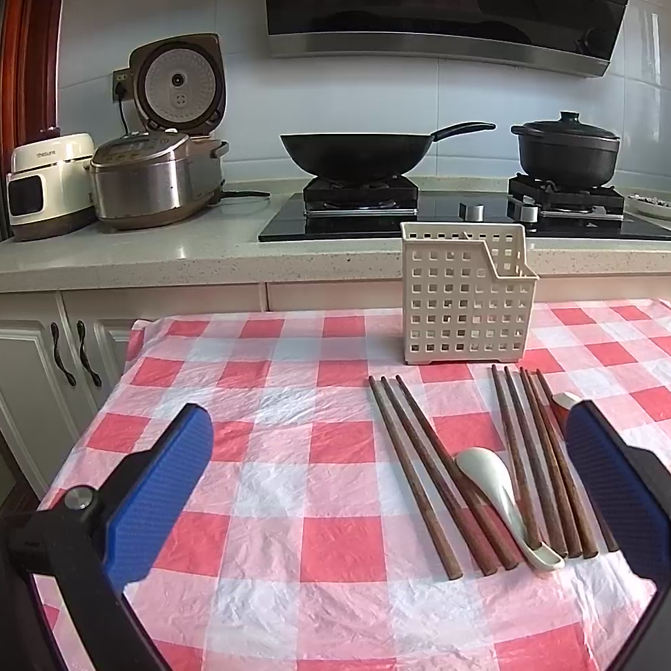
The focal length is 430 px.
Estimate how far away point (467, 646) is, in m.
0.179
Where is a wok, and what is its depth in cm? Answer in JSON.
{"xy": [363, 154], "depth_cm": 73.0}
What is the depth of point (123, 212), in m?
0.711
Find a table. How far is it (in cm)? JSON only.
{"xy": [288, 558], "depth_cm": 24.1}
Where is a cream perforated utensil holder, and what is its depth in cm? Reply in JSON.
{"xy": [464, 294], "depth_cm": 45.1}
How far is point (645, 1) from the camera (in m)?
0.975
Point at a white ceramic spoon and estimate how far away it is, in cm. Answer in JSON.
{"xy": [503, 496], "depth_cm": 28.3}
